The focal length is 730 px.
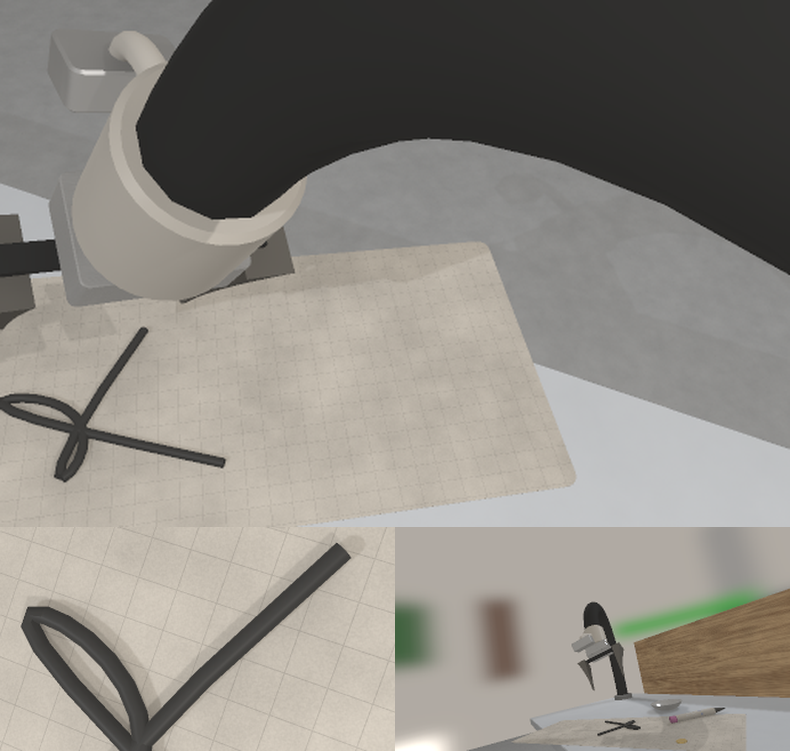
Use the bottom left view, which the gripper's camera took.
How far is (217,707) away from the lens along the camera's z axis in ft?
0.75

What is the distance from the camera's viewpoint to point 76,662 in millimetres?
239

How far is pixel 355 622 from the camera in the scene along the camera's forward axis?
22.1 cm

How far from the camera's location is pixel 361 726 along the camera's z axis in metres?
0.22
